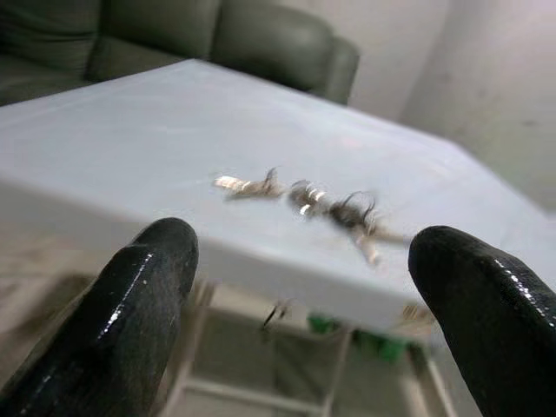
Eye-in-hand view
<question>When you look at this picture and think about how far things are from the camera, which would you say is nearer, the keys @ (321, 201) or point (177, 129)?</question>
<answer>The keys @ (321, 201) is closer.</answer>
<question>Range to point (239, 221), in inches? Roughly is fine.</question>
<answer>It's roughly 11 inches from the lens.</answer>
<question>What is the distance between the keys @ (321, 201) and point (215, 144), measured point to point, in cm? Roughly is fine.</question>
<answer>About 14 centimetres apart.</answer>
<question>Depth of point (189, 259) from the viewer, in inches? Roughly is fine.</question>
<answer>About 4 inches from the camera.</answer>
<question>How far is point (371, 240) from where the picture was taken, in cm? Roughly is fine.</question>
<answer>31 centimetres.</answer>
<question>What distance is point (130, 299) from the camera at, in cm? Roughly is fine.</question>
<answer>Estimated at 6 centimetres.</answer>
